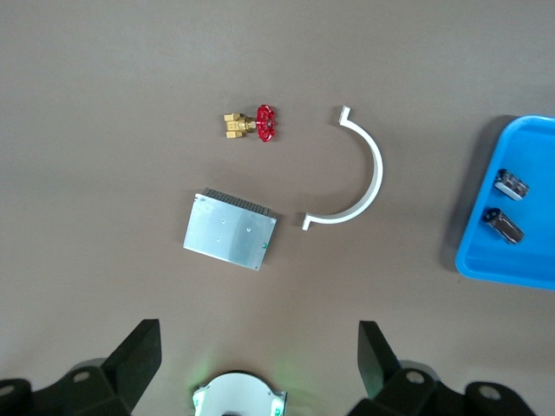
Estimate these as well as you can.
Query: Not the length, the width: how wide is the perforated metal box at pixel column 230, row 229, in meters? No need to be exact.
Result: Something like 0.13 meters.
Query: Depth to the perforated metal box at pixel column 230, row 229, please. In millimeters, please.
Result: Depth: 530 millimeters.
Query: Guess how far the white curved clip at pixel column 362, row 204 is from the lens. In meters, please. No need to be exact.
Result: That's 0.53 meters.
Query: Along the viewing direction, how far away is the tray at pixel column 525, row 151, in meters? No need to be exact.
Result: It's about 0.50 meters away.
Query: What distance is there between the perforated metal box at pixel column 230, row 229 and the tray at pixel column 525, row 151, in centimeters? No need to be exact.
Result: Somewhere around 47 centimeters.
